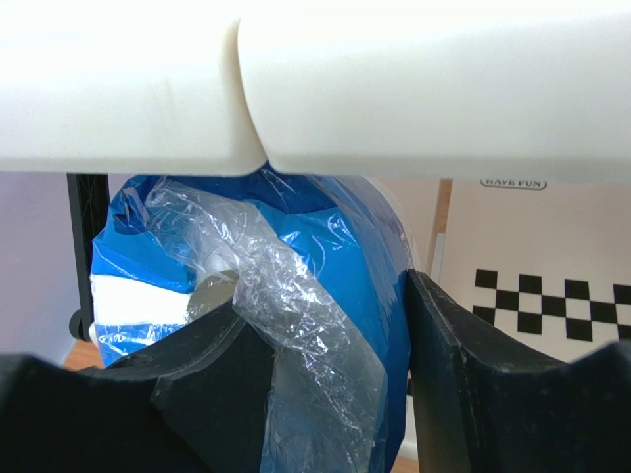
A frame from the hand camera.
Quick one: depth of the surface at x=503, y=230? Estimated at 0.260 meters.
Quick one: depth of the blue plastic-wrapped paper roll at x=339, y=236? Estimated at 0.110 meters.
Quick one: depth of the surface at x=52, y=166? Estimated at 0.090 meters.
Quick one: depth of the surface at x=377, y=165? Estimated at 0.066 meters.
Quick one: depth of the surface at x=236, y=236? Estimated at 0.114 meters.
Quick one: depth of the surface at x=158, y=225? Estimated at 0.125 meters.
